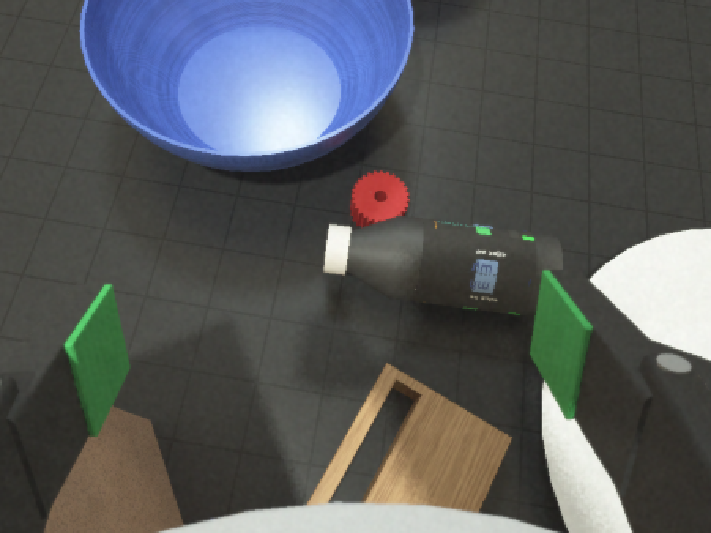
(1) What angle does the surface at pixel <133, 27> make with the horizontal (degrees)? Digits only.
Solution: 60
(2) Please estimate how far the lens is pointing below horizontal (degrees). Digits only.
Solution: 69
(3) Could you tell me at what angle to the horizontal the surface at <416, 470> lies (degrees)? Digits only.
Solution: 0
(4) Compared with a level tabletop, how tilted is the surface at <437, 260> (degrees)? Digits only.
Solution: 20
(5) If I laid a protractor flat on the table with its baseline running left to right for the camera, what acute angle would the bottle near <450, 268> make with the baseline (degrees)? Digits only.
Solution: 6
